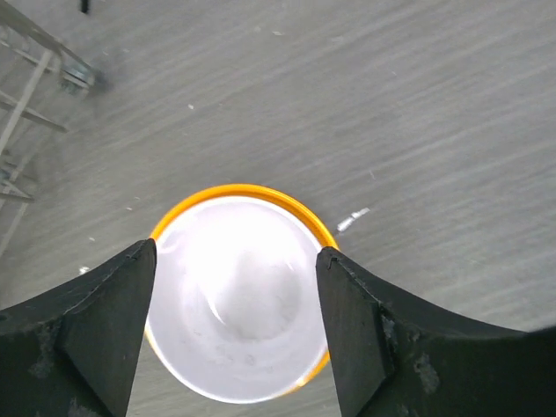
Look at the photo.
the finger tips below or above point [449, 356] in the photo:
above
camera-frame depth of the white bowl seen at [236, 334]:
22.8 cm
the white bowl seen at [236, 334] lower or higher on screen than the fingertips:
lower
